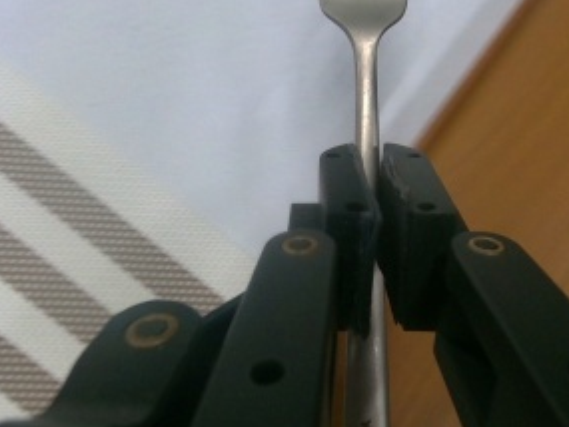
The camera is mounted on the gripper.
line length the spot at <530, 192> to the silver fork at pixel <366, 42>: 7 cm
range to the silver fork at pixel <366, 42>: 12 cm
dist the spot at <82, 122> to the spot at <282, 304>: 11 cm
